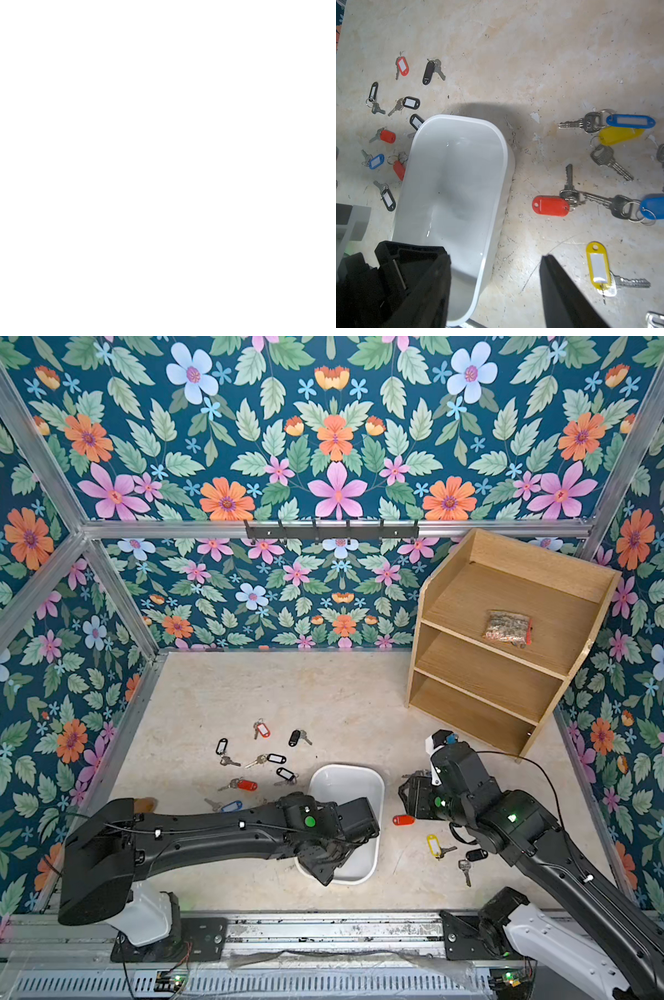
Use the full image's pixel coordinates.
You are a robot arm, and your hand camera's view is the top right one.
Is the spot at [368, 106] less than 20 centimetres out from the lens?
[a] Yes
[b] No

b

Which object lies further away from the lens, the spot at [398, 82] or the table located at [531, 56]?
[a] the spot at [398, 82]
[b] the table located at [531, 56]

a

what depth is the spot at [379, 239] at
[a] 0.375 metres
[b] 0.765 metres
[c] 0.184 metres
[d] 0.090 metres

a

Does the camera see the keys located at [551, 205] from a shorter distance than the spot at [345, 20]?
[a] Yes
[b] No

a

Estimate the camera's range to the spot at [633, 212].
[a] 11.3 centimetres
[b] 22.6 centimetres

b

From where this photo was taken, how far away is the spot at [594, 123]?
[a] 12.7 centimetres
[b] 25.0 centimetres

b

